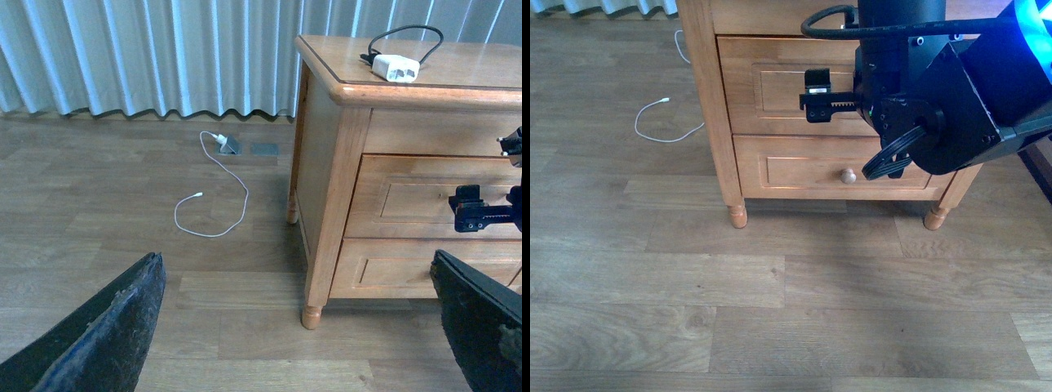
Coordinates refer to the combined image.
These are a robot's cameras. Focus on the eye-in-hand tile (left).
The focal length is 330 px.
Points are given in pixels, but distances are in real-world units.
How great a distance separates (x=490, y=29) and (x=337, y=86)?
154.2 cm

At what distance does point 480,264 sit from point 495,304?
1.972 ft

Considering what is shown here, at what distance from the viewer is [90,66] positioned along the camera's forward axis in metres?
1.54

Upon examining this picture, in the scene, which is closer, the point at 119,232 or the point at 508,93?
the point at 508,93

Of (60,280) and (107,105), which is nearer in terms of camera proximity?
(60,280)

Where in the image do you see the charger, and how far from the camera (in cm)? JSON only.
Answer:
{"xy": [396, 67], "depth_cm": 37.5}

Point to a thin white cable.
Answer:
[198, 194]

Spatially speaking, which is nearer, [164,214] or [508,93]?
[508,93]

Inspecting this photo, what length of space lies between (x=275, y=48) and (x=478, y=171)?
4.261ft

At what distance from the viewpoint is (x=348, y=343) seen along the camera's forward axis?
2.181 feet

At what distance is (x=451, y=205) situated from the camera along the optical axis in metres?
0.47

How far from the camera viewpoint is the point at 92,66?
1544mm

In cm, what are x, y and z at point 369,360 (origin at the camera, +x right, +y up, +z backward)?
(21.5, -31.3, -63.8)

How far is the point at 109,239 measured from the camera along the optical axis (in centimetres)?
92.4

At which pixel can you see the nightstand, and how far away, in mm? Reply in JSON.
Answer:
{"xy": [330, 171], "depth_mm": 456}

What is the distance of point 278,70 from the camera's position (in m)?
1.61

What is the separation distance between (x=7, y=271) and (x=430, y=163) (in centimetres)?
97.8

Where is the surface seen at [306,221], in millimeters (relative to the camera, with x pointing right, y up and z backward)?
(96, -44, -691)

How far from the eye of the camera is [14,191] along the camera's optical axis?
1.11 m

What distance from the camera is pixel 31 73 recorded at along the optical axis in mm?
1559
